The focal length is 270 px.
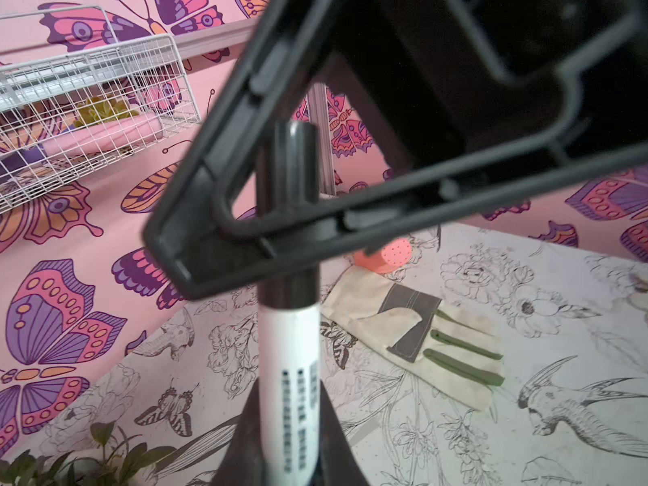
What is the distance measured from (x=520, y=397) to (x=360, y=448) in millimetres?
199

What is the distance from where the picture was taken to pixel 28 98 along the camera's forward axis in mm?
265

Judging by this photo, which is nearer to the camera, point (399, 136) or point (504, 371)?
point (399, 136)

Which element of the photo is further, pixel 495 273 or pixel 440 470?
pixel 495 273

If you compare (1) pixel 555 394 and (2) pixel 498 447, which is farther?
(1) pixel 555 394

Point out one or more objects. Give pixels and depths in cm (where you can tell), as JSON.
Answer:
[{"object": "white pen", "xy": [289, 369], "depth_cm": 5.6}, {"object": "black pen cap", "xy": [287, 168]}]

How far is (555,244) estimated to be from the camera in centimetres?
54.4

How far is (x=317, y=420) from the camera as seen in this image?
61mm

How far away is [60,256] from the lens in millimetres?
351

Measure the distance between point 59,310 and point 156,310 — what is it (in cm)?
14.9

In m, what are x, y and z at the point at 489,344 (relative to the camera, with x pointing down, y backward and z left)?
(0.126, -0.400, -0.216)

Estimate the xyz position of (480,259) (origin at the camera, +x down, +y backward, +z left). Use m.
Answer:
(0.027, -0.536, -0.277)

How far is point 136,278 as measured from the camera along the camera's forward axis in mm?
445

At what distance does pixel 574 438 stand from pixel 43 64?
2.296 ft

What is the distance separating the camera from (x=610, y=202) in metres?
0.515

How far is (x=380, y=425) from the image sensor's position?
347 mm

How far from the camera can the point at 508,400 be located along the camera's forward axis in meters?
0.361

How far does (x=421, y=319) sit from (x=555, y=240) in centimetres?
34.8
